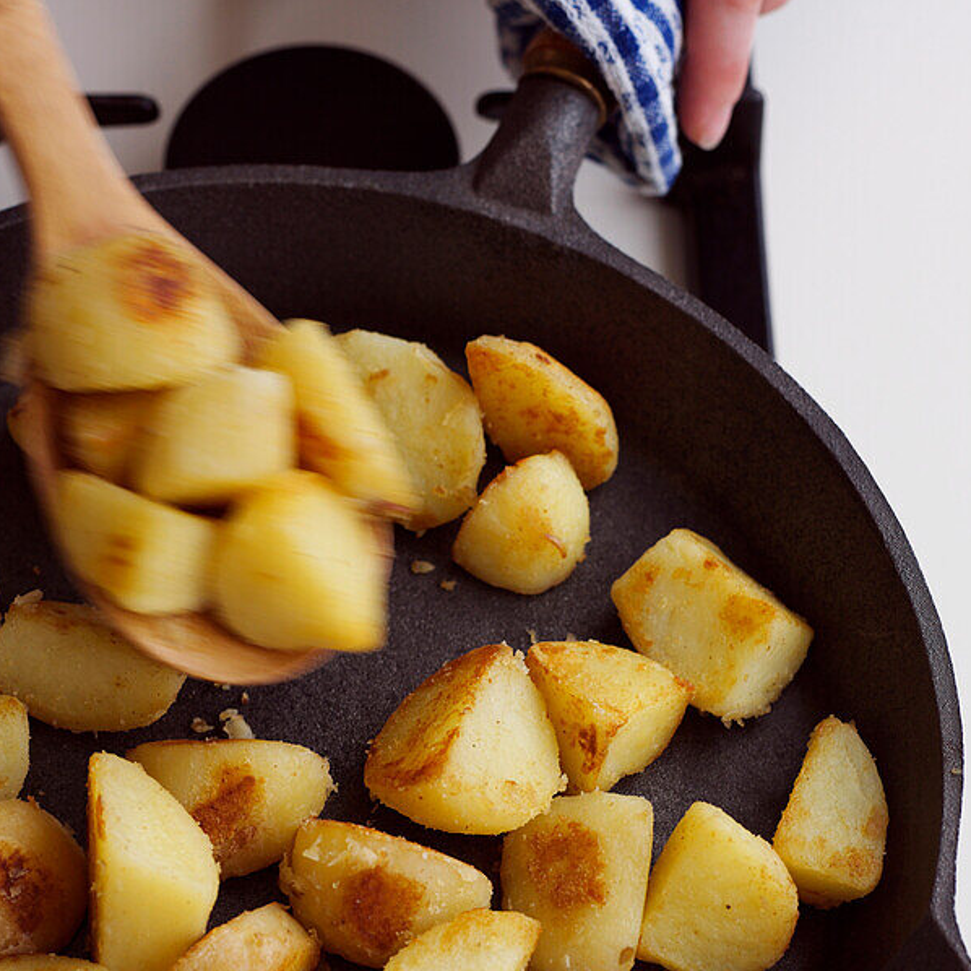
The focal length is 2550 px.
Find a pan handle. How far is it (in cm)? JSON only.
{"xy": [544, 130], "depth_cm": 58.5}
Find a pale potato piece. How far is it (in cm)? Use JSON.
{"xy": [143, 872], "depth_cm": 53.3}
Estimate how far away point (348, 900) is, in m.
0.546
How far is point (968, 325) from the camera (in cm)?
64.5
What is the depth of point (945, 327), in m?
0.645
